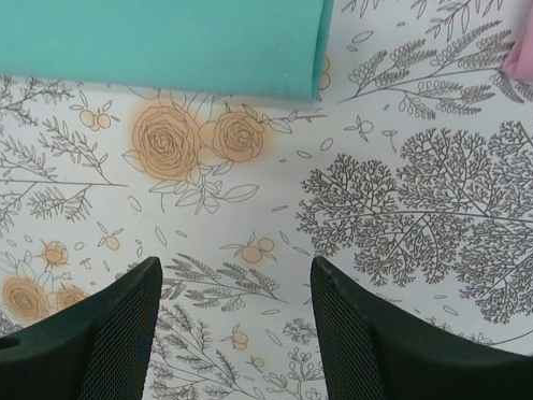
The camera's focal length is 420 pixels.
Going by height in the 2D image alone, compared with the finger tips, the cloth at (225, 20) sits higher.
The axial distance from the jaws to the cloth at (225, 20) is 0.113 meters.
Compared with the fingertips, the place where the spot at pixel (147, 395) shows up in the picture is lower.
